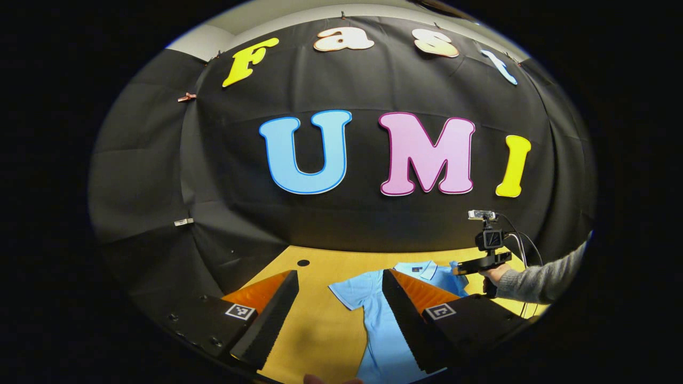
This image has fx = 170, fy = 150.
Where along the depth axis is the spot at pixel <330, 229>, counting from the camera?
[A] 257 cm [B] 68 cm [C] 132 cm [D] 499 cm
[B]
Distance of the spot at pixel <262, 208> from the lens?
[A] 39 cm [B] 67 cm
[B]
Could you work out the distance between the spot at pixel <330, 229> and the spot at pixel <402, 252>?
[A] 64 cm [B] 34 cm
[B]
need distance the spot at pixel <262, 208> to the spot at pixel <349, 105>
[A] 17 cm [B] 32 cm [C] 57 cm [D] 104 cm
[C]
Please compute the straight-line distance between the spot at pixel <229, 250> and the spot at pixel <271, 81>.
[A] 88 cm [B] 46 cm [C] 168 cm [D] 24 cm
[A]
